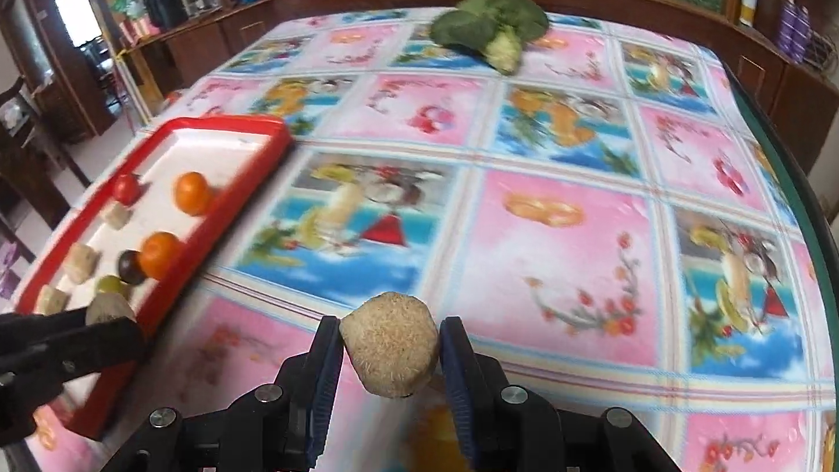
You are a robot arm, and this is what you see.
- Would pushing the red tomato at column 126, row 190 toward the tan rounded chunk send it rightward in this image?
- yes
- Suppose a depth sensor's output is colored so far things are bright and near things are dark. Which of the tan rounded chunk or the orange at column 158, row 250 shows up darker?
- the tan rounded chunk
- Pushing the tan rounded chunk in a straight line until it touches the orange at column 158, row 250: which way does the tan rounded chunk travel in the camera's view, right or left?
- left
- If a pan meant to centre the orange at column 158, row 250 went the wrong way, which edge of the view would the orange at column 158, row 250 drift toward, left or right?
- left
